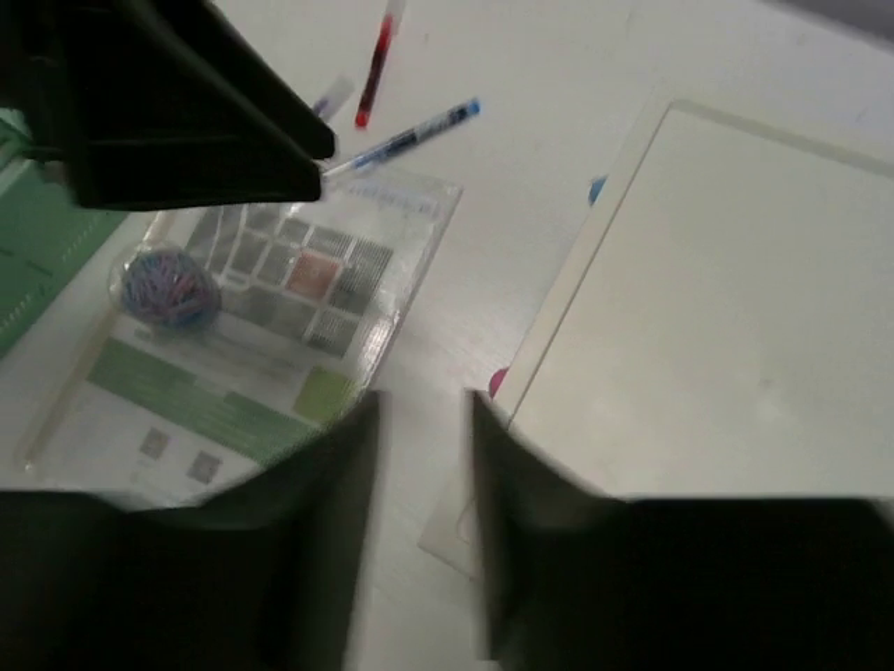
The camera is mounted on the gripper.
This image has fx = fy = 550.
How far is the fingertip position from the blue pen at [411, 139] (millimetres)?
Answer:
I'd put it at 349 millimetres.
